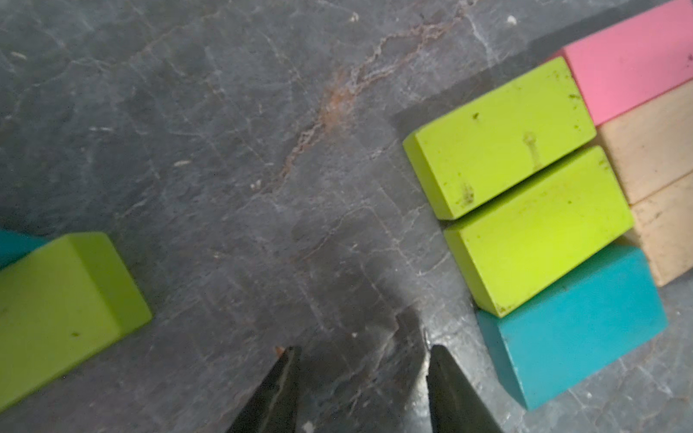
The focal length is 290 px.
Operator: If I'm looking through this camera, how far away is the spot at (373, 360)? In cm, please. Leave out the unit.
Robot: 10.2
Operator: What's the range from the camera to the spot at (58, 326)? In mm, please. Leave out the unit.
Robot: 79
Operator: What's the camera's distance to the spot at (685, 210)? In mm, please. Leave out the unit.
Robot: 99
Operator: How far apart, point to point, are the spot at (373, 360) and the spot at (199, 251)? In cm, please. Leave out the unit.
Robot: 6.8
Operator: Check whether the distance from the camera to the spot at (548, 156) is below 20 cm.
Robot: Yes
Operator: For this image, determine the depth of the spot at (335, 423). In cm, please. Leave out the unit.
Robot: 10.1
